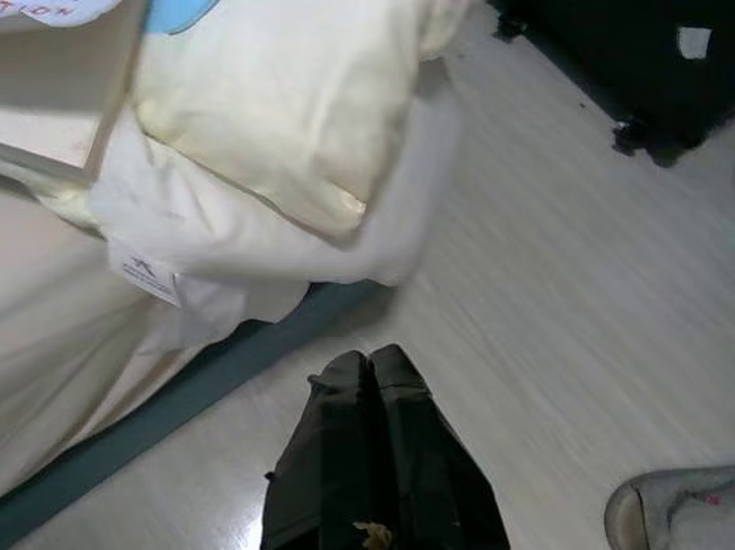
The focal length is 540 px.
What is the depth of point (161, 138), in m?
0.260
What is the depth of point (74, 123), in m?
0.243
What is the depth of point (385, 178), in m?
0.313
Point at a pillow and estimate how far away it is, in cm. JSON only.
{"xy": [282, 95], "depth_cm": 25.2}
